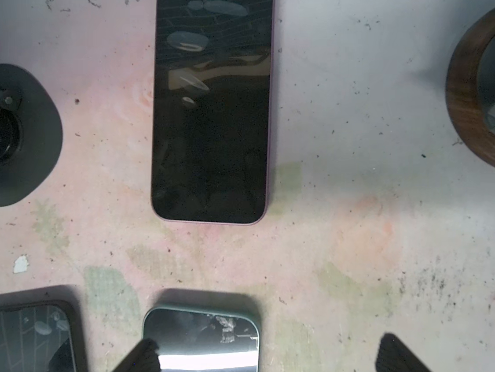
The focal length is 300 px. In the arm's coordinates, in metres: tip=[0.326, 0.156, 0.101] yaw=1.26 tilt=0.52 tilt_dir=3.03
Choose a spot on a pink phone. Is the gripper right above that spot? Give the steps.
Pink phone: at (213, 88)
Spot straight below the gripper: (275, 275)
Gap right in the picture ≈ -0.035 m
Gap up in the picture ≈ 0.104 m
Picture right, in the arm's axes = (cos(yaw), sin(yaw)) = (cos(1.26), sin(1.26)) = (0.306, 0.952)
Picture up, in the arm's axes = (-sin(yaw), cos(yaw)) = (-0.952, 0.306)
Move = gap right × picture right + gap up × picture up = -0.035 × (0.306, 0.952) + 0.104 × (-0.952, 0.306) = (-0.110, -0.001) m
Goal = tip + move = (0.326, 0.156) + (-0.110, -0.001) = (0.216, 0.155) m
Distance to move = √((-0.110)² + (-0.001)²) = 0.110 m
Lined up (within 0.02 m)? 0.110 ≥ 0.02, so no
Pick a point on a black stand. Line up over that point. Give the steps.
Black stand: at (2, 135)
Spot straight below the gripper: (275, 275)
Gap right in the picture ≈ -0.171 m
Gap up in the picture ≈ 0.083 m
Picture right, in the arm's axes = (cos(yaw), sin(yaw)) = (cos(1.26), sin(1.26)) = (0.306, 0.952)
Picture up, in the arm's axes = (-sin(yaw), cos(yaw)) = (-0.952, 0.306)
Move = gap right × picture right + gap up × picture up = -0.171 × (0.306, 0.952) + 0.083 × (-0.952, 0.306) = (-0.131, -0.137) m
Goal = tip + move = (0.326, 0.156) + (-0.131, -0.137) = (0.195, 0.019) m
Distance to move = √((-0.131)² + (-0.137)²) = 0.190 m
Lined up to begin with (within 0.02 m)? 0.190 ≥ 0.02, so no
